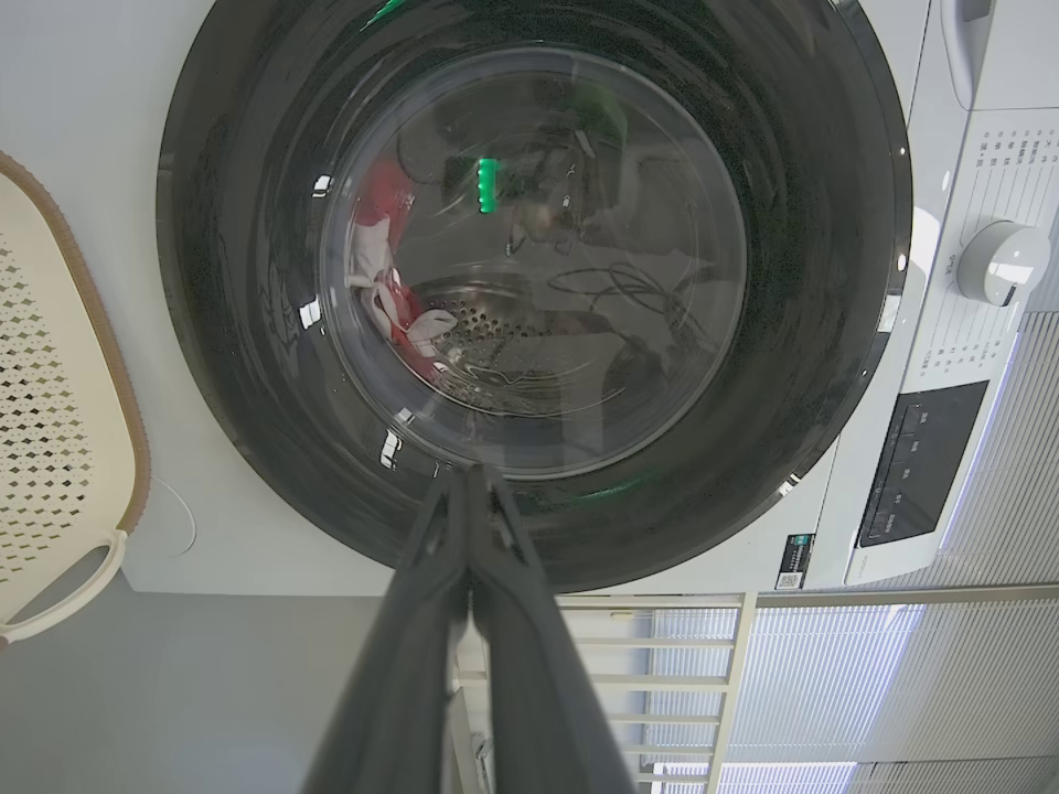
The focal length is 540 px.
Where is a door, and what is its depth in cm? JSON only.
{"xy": [242, 277], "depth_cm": 32.9}
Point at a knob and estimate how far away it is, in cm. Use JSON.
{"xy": [1002, 263], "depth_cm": 32.1}
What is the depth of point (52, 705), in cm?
44.4
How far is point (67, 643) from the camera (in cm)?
46.5
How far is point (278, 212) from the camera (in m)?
0.319
